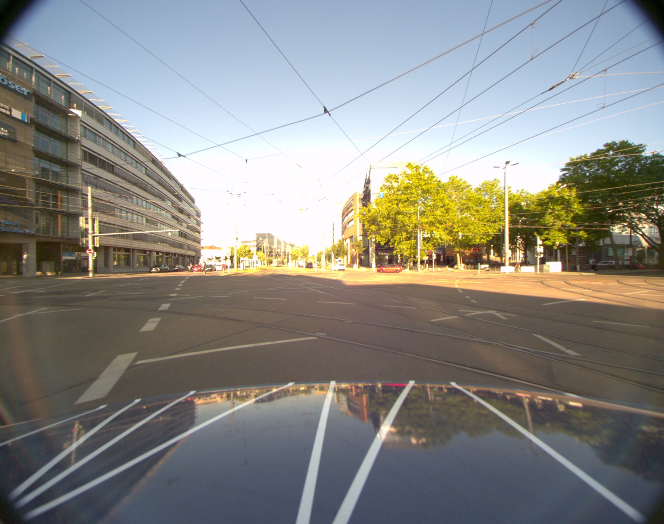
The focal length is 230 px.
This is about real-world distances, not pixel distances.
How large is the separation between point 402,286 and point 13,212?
4114cm

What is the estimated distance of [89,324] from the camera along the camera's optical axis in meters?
6.51

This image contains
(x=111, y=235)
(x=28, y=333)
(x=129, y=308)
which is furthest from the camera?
(x=111, y=235)

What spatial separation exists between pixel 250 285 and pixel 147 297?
21.5 ft

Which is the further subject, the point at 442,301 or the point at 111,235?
the point at 111,235

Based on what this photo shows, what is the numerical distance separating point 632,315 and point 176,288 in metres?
21.3

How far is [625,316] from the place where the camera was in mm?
7057

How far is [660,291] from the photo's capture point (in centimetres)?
1298

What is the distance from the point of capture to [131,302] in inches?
395

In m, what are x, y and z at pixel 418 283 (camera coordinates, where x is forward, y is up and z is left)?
(17.62, -1.43, -6.46)

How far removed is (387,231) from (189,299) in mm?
37995

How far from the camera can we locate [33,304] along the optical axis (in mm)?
9699

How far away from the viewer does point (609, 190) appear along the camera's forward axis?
35253mm

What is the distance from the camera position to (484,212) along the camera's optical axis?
47282 mm

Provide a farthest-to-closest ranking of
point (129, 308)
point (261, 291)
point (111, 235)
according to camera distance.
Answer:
point (111, 235) → point (261, 291) → point (129, 308)

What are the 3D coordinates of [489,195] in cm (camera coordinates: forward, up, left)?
(5090, 1498, -3419)

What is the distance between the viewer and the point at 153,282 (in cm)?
1992

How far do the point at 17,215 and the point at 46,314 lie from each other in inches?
1248

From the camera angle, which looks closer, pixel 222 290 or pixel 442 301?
pixel 442 301

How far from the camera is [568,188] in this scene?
120 ft

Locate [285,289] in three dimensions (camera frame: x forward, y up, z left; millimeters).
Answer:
(14713, -1560, 3016)

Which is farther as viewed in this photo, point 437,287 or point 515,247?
point 515,247

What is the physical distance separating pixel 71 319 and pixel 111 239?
39.3 metres
